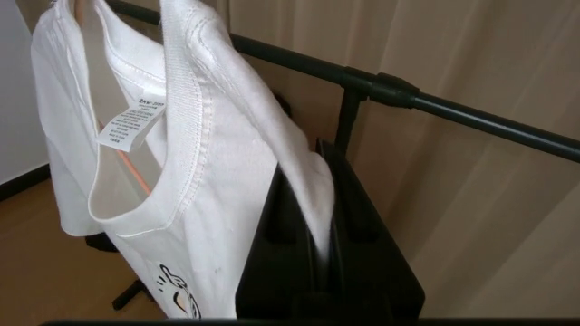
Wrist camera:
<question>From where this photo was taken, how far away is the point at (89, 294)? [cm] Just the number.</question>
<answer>118.7</answer>
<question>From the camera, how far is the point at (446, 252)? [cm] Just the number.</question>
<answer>70.4</answer>
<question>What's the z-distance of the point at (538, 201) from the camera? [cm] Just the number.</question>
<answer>53.1</answer>
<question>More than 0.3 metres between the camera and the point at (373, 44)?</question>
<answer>Yes</answer>
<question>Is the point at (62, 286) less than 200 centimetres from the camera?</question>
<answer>Yes</answer>
